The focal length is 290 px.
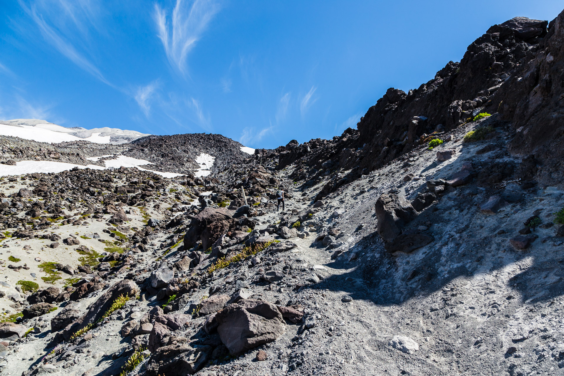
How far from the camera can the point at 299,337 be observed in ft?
27.8

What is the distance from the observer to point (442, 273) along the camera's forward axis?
30.8ft

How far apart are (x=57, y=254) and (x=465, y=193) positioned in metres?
33.1

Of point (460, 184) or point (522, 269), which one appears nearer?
point (522, 269)

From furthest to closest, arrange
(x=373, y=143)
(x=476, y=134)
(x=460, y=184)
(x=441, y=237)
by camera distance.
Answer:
(x=373, y=143)
(x=476, y=134)
(x=460, y=184)
(x=441, y=237)

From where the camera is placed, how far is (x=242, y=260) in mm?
16453

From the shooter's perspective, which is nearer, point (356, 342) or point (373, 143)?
point (356, 342)

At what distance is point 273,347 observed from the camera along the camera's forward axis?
8289 mm

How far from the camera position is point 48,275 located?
23.9 metres

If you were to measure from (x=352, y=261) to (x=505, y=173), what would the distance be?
7.17 meters

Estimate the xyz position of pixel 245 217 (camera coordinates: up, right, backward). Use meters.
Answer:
(-2.62, -3.31, -25.75)

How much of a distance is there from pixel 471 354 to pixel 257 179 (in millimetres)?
44370

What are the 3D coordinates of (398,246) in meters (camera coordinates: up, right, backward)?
(-2.36, 4.69, -11.59)

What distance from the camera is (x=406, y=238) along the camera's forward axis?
37.7 ft

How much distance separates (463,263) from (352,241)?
6.13 meters

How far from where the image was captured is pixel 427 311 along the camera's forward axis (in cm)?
844

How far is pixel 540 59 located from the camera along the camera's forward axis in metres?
15.5

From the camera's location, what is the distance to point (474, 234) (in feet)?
32.6

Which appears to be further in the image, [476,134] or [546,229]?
[476,134]

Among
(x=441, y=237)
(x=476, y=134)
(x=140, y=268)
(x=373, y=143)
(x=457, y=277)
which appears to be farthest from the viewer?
(x=373, y=143)

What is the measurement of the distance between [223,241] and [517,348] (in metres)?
17.0

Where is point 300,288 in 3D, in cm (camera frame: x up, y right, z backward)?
(-388, 72, -1110)

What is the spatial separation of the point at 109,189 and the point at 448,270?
173ft
